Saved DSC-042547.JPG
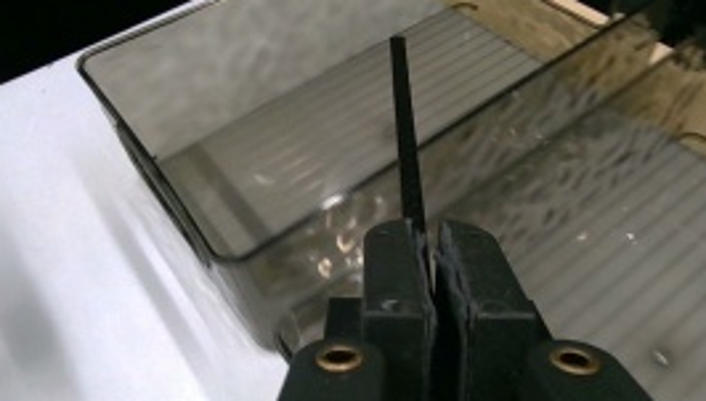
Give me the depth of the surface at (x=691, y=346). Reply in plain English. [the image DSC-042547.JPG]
The surface at (x=691, y=346) is at a depth of 237 millimeters.
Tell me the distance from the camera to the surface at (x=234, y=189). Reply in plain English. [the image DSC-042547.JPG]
Measured from the camera, the surface at (x=234, y=189) is 323 millimeters away.
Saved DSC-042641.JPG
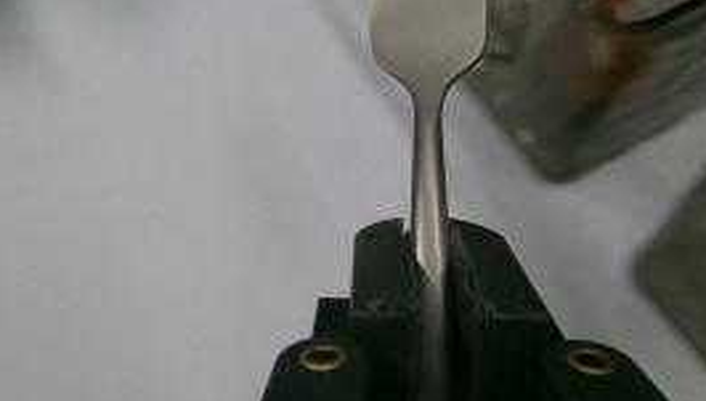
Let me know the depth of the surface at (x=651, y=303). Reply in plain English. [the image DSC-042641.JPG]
The surface at (x=651, y=303) sits 182 millimeters from the camera.
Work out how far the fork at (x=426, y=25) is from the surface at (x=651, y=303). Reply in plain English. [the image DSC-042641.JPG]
The estimated distance from the surface at (x=651, y=303) to the fork at (x=426, y=25) is 118 millimeters.
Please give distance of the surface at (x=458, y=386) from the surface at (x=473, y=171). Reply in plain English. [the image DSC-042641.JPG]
The 3D distance between the surface at (x=458, y=386) and the surface at (x=473, y=171) comes to 140 millimeters.
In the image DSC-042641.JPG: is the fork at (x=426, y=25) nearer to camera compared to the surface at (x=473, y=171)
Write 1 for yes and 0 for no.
1
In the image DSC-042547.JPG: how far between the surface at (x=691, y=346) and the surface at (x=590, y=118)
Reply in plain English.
distance from the surface at (x=691, y=346) to the surface at (x=590, y=118) is roughly 106 millimeters
